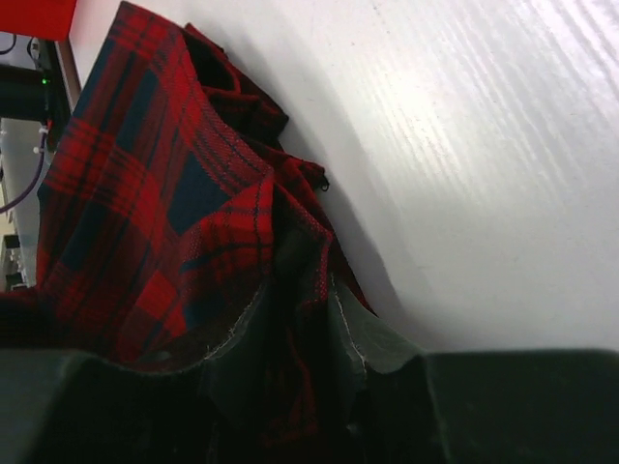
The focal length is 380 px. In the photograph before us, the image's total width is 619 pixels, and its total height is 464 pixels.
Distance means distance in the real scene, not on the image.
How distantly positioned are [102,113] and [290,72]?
0.414ft

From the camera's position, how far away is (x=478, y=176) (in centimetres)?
11.3

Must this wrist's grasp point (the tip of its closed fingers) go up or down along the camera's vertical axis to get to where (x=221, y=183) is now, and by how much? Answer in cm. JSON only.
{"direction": "up", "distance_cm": 4.0}

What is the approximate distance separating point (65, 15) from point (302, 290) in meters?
0.449

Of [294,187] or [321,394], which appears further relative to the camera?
[294,187]

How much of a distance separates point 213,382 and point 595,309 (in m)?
0.092

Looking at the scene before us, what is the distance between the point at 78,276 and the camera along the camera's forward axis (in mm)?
252

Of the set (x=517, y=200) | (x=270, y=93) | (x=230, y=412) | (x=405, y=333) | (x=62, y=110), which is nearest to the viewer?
(x=230, y=412)

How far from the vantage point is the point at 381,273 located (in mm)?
140

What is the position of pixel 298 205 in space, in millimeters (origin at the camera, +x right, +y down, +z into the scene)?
(-5, -11, 133)

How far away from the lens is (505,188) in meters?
0.107

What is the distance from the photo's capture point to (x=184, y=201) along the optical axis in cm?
17.0

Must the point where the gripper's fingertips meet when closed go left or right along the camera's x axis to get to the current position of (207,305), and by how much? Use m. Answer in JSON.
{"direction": "left", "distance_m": 0.032}

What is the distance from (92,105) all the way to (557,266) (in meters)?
0.242

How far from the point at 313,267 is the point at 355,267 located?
25mm

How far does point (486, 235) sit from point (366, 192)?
0.152ft

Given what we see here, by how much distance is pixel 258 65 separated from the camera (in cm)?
18.4

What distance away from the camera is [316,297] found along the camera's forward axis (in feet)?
0.391

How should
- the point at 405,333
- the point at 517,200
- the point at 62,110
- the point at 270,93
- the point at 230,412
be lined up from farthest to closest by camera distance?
1. the point at 62,110
2. the point at 270,93
3. the point at 405,333
4. the point at 517,200
5. the point at 230,412

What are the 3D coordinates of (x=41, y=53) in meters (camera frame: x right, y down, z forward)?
(-0.332, -0.223, 0.462)

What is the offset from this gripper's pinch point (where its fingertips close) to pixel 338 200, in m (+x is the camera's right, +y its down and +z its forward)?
(0.015, -0.033, 0.003)

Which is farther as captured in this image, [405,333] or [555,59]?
[405,333]

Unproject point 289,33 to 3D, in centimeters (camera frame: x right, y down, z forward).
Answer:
(-1.1, -8.8, 16.6)

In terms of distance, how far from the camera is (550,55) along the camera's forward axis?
97mm

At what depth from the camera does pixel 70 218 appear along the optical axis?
9.78 inches

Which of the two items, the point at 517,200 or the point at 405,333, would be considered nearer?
the point at 517,200

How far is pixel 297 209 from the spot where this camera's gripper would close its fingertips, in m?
0.033
